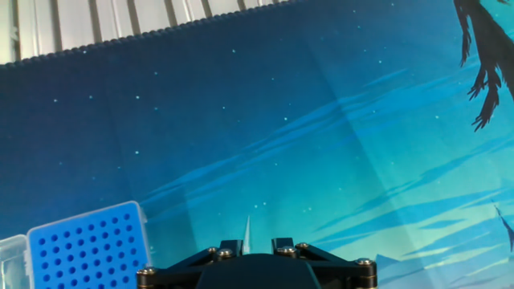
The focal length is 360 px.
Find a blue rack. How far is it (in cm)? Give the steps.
Pixel: (88, 249)
Edge pixels: (29, 256), (147, 243)
Apparent span = sqrt((147 - 29)**2 + (256 - 243)**2) = 119 px
Physical span ~ 8.5 cm
Distance from the camera = focal length * physical span / apparent span = 360 * 8.5 / 119 = 25.7 cm
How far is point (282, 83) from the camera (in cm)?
38.2
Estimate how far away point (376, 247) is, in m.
0.326
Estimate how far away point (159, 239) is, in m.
0.312
